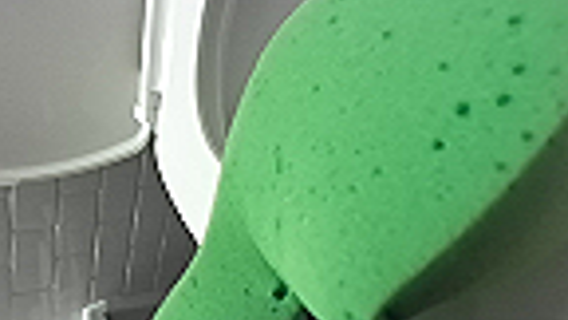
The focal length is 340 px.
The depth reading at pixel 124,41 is 40 cm.
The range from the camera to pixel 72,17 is 38 cm.
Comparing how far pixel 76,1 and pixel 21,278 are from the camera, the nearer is pixel 76,1.
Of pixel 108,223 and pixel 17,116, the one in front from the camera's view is pixel 17,116.
